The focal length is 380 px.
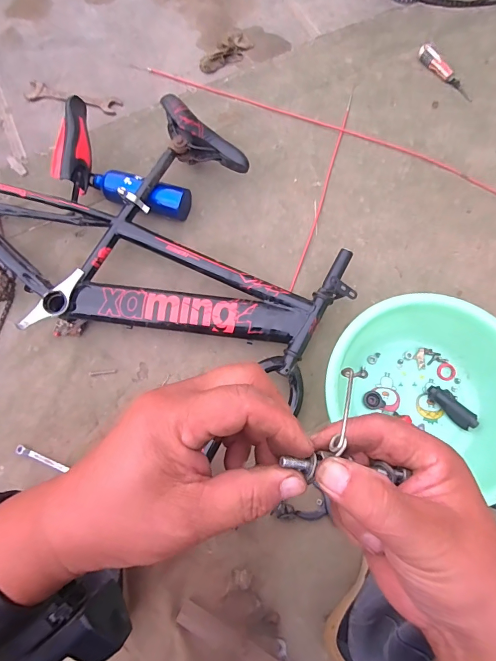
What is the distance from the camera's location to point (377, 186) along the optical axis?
0.872m

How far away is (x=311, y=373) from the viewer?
76.1 cm

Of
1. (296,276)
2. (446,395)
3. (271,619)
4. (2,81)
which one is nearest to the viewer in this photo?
(271,619)

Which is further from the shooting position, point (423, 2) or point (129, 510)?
point (423, 2)

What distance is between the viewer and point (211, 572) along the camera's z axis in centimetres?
68.4

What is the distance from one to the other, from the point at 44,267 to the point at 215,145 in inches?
17.84

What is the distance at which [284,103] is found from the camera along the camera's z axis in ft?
3.102

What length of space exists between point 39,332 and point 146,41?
797 millimetres

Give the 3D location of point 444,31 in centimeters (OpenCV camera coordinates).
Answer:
(51.4, -78.2, 99.3)

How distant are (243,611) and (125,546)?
1.964 feet

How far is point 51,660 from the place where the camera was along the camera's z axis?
0.198m

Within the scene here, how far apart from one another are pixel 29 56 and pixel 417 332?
113.0 cm

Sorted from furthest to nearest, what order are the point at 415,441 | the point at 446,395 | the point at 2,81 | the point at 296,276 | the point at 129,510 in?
the point at 2,81 → the point at 296,276 → the point at 446,395 → the point at 415,441 → the point at 129,510

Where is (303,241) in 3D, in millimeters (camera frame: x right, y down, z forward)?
(123, -198, 844)

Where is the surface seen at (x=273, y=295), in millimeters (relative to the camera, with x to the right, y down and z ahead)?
(50, -67, 737)

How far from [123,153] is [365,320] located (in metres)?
0.679

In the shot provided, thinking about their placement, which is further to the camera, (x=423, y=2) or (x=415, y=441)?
(x=423, y=2)

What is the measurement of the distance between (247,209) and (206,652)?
0.851 metres

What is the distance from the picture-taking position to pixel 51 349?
784 millimetres

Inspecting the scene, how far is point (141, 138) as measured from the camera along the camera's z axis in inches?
36.06

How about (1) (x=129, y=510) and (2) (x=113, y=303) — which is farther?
(2) (x=113, y=303)

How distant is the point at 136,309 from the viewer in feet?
2.420

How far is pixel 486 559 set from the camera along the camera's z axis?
180mm
